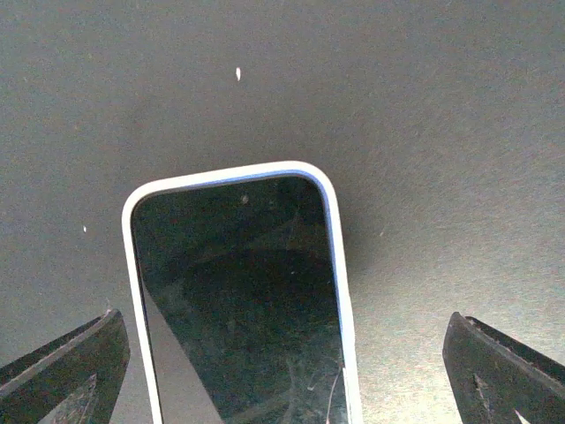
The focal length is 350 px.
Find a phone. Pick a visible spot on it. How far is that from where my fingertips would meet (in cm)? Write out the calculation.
Where the fingertips would meet: pixel (285, 334), depth ~ 9.6 cm
Phone: pixel (234, 251), depth ~ 12.0 cm
Ahead = object depth - fingertip depth = 12.0 - 9.6 = 2.4 cm
Right of the fingertips ~ -1.8 cm
Down from the fingertips ~ -2.0 cm
Distance = sqrt(ahead**2 + right**2 + down**2) = sqrt(2.4**2 + (-1.8)**2 + (-2.0)**2) = 3.6 cm
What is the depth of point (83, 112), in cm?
13.3
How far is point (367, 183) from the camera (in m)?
0.13
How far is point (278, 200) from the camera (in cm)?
11.8
